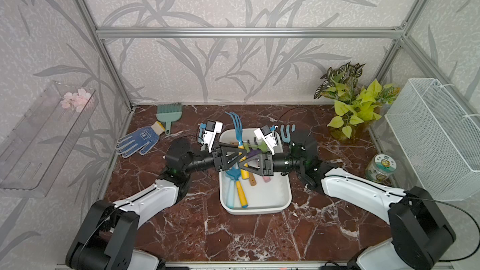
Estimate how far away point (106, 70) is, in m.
1.06
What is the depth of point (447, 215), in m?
0.79
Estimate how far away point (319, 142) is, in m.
1.09
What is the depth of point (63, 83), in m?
0.82
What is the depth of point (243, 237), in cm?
83.1
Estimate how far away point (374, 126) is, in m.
1.19
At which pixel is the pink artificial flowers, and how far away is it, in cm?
(81, 100), 76.9 cm
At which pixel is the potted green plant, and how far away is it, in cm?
(357, 105), 90.2 cm
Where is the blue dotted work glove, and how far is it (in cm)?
(146, 137), 109.9 cm
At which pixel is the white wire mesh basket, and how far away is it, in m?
(447, 168), 0.944 m
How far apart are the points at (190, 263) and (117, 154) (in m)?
0.54
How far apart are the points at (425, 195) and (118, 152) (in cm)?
104.0
